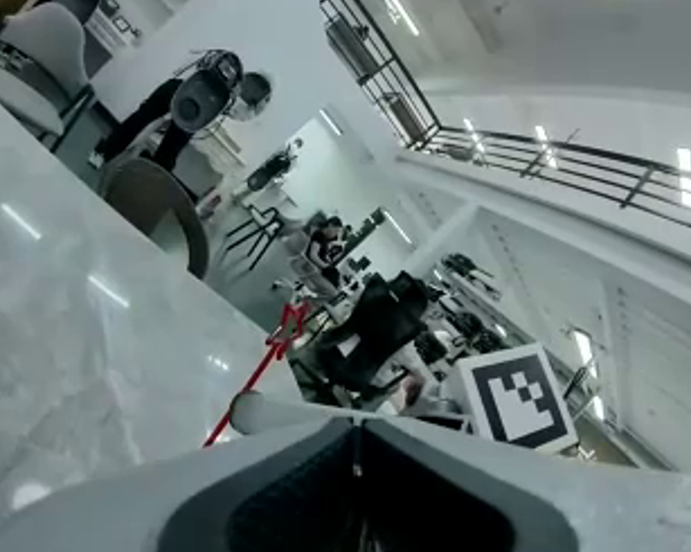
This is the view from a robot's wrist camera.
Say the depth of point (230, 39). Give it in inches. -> 112.8 in
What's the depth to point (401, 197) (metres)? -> 5.133 m
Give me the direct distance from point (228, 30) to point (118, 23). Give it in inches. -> 43.2 in
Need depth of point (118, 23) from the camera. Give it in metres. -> 2.399 m
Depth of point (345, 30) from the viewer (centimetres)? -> 462.9 cm
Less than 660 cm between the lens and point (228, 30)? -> yes
